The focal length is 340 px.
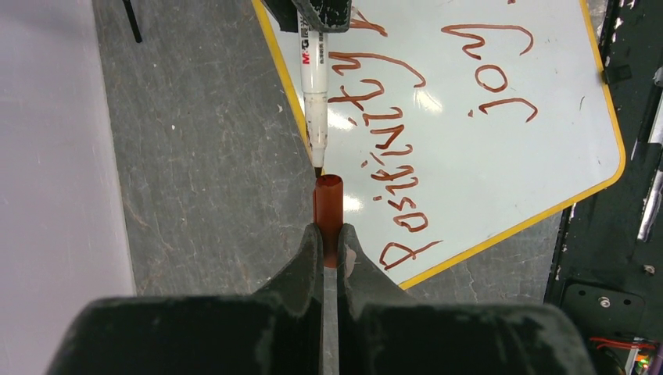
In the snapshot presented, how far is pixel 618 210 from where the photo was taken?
34.2 cm

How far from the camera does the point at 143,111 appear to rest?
1.821ft

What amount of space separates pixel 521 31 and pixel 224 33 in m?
0.37

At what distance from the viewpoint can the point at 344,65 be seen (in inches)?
9.40

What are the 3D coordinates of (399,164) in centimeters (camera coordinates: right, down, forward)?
(4.6, -1.8, 25.0)

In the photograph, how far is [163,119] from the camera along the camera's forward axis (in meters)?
0.54

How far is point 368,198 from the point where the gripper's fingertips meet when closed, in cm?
9.9

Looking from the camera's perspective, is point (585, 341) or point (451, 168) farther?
point (585, 341)

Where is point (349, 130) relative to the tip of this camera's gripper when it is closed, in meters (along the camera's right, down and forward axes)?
(0.011, -0.060, 0.091)

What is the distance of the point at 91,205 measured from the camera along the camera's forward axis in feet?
2.00

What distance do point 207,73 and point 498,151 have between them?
0.41 metres

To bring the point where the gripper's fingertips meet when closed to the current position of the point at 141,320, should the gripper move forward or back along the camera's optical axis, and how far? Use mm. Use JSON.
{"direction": "back", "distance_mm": 115}

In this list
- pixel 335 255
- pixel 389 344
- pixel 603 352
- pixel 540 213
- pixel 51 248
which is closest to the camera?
pixel 389 344

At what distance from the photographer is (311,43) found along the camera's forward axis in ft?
0.36

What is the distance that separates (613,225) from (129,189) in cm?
72.0

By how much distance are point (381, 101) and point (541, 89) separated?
5.78 inches

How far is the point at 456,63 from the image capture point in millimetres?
262

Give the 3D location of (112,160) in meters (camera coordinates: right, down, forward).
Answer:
(-0.410, -0.051, 0.614)

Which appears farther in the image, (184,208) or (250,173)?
(184,208)

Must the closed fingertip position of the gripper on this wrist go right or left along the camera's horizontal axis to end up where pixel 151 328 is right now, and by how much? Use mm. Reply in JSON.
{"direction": "left", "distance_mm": 16}

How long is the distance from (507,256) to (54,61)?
71.8 cm

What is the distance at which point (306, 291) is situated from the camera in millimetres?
78

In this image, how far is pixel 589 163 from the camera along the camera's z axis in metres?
0.30

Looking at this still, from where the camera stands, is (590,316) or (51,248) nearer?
(590,316)

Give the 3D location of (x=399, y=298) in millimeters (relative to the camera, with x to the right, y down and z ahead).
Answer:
(14, 24, 72)

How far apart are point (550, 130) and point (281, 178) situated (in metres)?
0.33

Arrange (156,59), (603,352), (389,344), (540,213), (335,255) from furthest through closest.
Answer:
1. (156,59)
2. (603,352)
3. (540,213)
4. (335,255)
5. (389,344)
